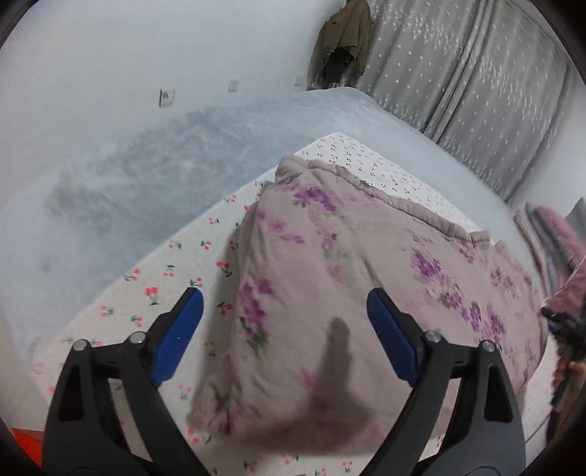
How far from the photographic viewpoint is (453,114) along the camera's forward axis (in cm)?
144.5

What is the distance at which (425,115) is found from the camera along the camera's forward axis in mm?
1610

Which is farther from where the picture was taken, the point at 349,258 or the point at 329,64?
the point at 329,64

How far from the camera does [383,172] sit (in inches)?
17.31

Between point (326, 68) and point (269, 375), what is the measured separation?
232.8 centimetres

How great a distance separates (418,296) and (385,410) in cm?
8.6

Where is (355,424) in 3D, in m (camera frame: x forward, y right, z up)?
(0.080, 0.035, -0.092)

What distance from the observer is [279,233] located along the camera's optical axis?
14.5 centimetres

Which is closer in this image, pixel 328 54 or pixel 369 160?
pixel 369 160

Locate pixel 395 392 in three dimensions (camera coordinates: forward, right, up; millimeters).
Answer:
(90, 59, -83)

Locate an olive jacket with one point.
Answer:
(345, 32)

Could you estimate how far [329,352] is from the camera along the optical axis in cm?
10.2

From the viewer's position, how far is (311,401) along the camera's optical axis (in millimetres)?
87

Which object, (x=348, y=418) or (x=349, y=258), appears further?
(x=349, y=258)

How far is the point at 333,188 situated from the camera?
0.205 meters

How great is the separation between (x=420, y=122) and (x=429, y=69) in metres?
0.571

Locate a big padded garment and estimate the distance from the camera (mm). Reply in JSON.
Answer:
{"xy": [367, 263], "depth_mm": 146}

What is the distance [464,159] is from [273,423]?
8.220ft

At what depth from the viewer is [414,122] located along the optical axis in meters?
1.705

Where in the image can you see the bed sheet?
(158, 293)
